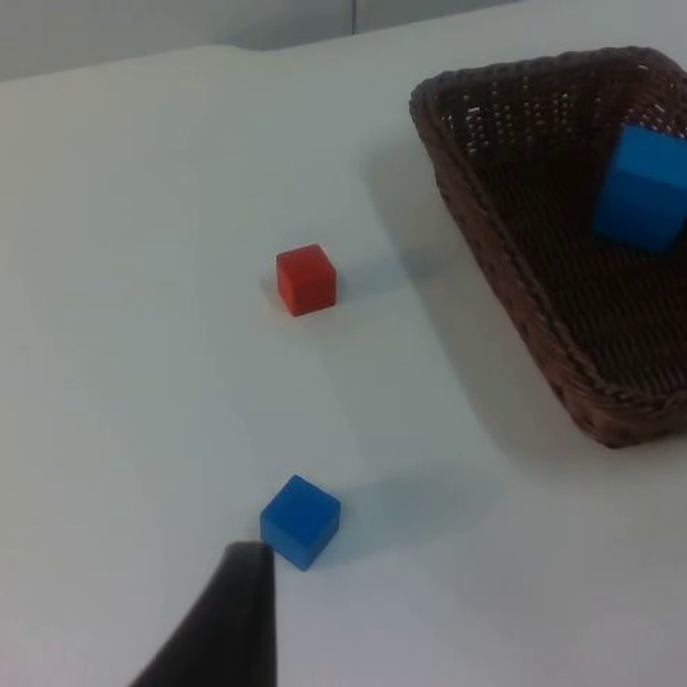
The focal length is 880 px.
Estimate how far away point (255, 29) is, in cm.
75.8
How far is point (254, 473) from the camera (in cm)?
46.8
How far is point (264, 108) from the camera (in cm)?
69.1
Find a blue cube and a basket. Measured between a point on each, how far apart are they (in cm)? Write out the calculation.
Blue cube: pixel (650, 188), depth ≈ 52.8 cm
Basket: pixel (487, 236), depth ≈ 49.5 cm
Difference in the image plane ≈ 10.9 cm
Depth difference = 52.8 - 49.5 = 3.3 cm
Straight-line distance = sqrt(difference in the image plane^2 + depth difference^2) = sqrt(10.9^2 + 3.3^2) = 11.4 cm
